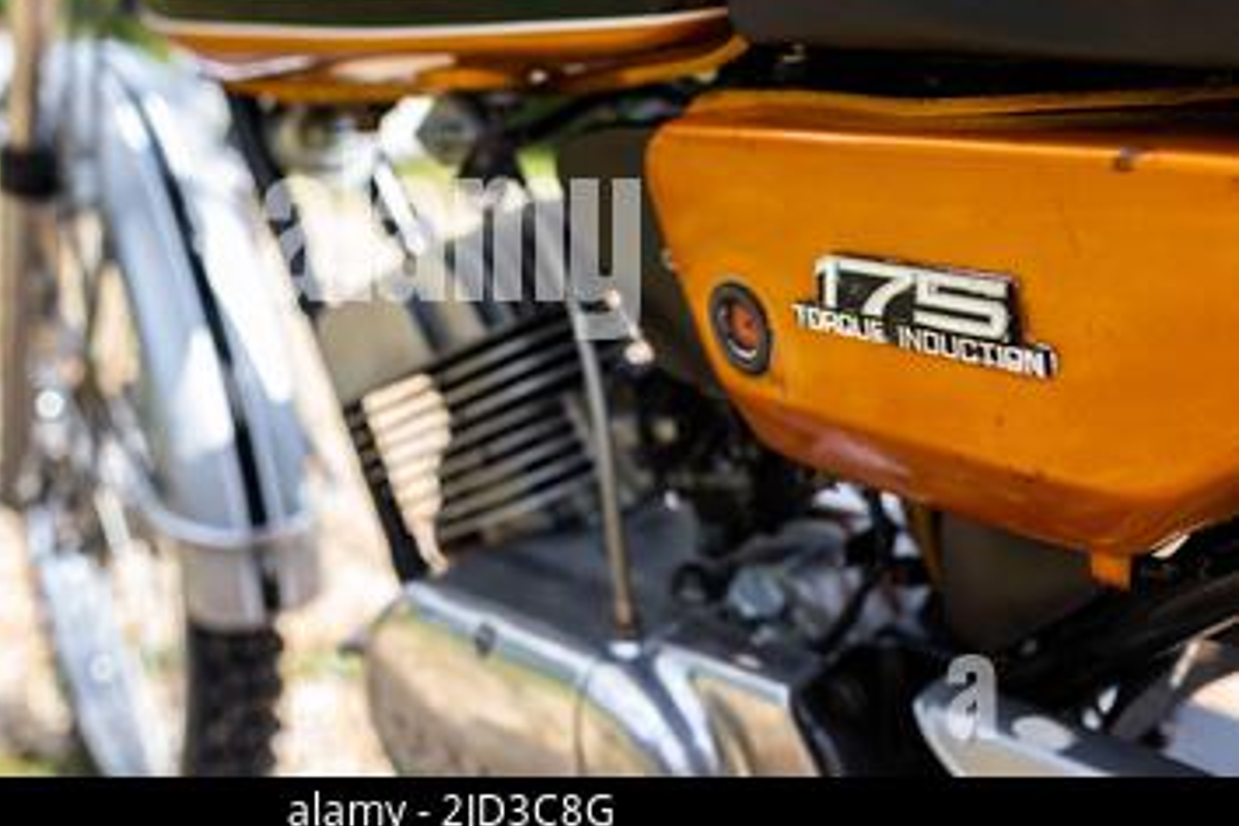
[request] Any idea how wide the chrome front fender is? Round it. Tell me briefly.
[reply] Measured across, the chrome front fender comes to 0.1 m.
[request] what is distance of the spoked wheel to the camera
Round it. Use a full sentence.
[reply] The range from the camera to the spoked wheel is 2.1 m.
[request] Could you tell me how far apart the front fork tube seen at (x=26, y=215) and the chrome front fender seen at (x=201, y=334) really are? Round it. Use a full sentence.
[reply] A straight line from the front fork tube seen at (x=26, y=215) to the chrome front fender seen at (x=201, y=334) would be 0.5 m long.
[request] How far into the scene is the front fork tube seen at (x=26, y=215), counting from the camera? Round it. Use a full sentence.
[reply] In camera coordinates, the front fork tube seen at (x=26, y=215) has a depth of 2.2 m.
